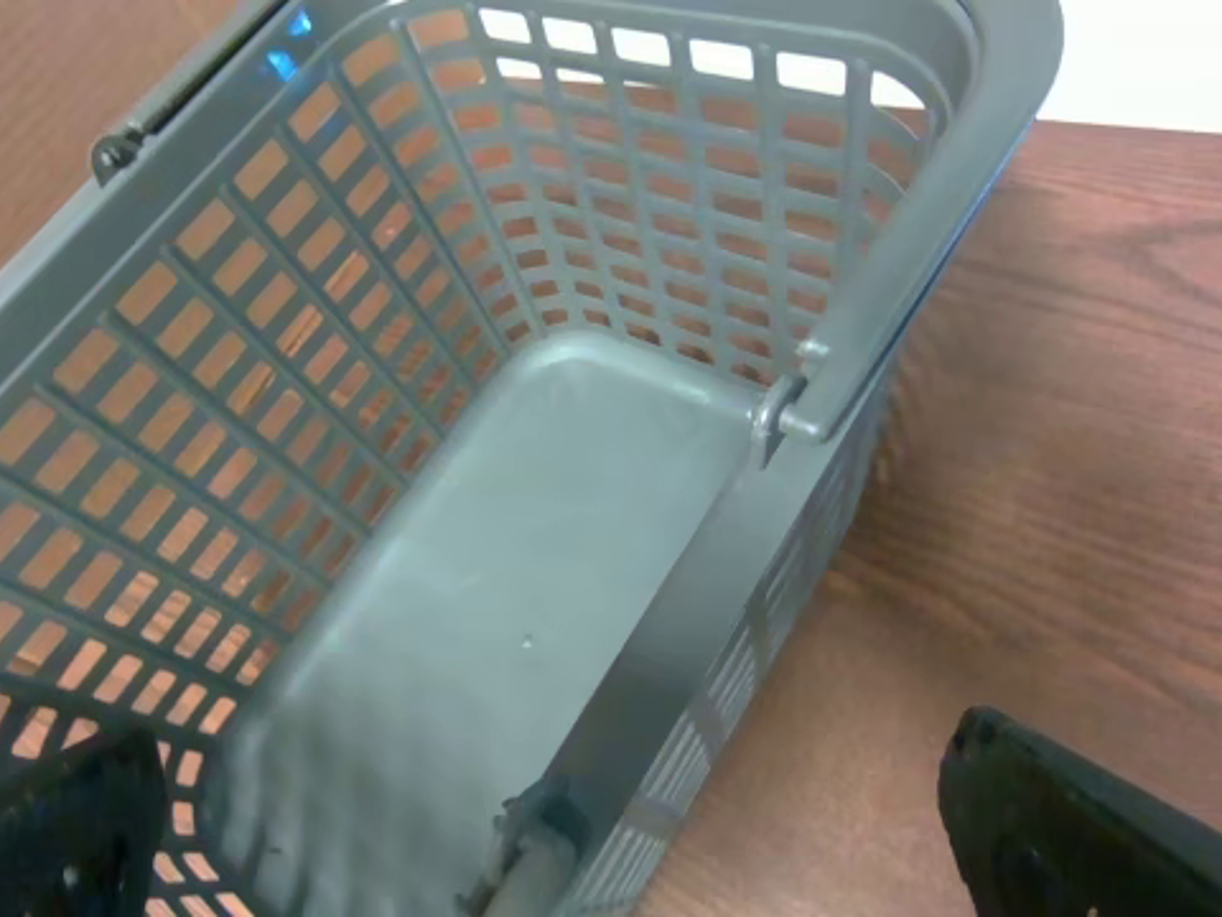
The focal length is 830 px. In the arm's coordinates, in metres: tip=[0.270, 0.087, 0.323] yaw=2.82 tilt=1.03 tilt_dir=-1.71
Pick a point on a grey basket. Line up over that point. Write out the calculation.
Grey basket: pixel (352, 480)
Going straight down, the gripper lands at: (639, 826)
Gap right in the picture ≈ -0.194 m
Gap up in the picture ≈ 0.213 m
Picture right, in the arm's axes = (cos(yaw), sin(yaw)) = (cos(2.82), sin(2.82)) = (-0.949, 0.316)
Picture up, in the arm's axes = (-sin(yaw), cos(yaw)) = (-0.316, -0.949)
Move = gap right × picture right + gap up × picture up = -0.194 × (-0.949, 0.316) + 0.213 × (-0.316, -0.949) = (0.117, -0.263) m
Target = tip + move = (0.270, 0.087) + (0.117, -0.263) = (0.387, -0.176) m
Distance to move = √(0.117² + (-0.263)²) = 0.288 m
Already lined up (within 0.02 m)? 0.288 ≥ 0.02, so no
